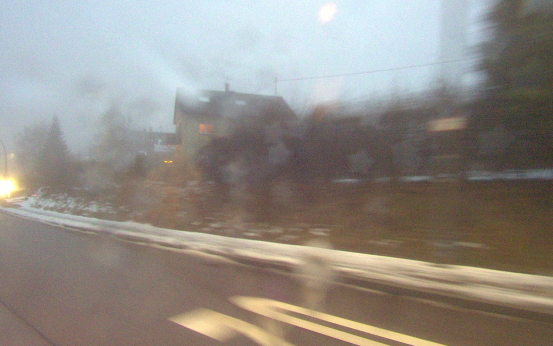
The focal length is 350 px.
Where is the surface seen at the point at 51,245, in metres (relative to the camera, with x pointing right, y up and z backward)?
(-6.16, -1.92, -9.13)

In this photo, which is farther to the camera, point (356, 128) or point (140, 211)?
point (140, 211)

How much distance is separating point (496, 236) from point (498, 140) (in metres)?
1.89

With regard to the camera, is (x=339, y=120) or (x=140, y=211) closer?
(x=339, y=120)

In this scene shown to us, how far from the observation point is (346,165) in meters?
9.31

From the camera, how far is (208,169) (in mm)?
12821

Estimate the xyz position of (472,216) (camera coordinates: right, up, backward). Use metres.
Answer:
(3.73, -0.81, -6.80)

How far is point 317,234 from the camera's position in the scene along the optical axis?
8.19 metres

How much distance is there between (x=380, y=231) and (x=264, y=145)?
15.0ft

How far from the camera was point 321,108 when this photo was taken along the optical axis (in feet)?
32.0

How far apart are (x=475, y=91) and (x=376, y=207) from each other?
3149mm

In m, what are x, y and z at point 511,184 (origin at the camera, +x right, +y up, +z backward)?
(4.61, -0.22, -7.06)

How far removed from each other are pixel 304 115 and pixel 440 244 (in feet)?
16.6

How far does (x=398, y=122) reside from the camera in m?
8.29

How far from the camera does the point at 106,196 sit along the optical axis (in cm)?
1728

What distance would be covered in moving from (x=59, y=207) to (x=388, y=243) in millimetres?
20210

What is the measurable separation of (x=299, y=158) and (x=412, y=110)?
133 inches

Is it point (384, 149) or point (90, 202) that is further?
point (90, 202)

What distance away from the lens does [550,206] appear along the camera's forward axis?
6357 millimetres

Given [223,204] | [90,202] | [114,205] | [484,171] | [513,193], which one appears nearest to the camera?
[513,193]

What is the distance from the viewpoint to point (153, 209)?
12.8 metres

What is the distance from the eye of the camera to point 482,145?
289 inches

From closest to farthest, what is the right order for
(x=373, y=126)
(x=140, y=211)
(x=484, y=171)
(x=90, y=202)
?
1. (x=484, y=171)
2. (x=373, y=126)
3. (x=140, y=211)
4. (x=90, y=202)
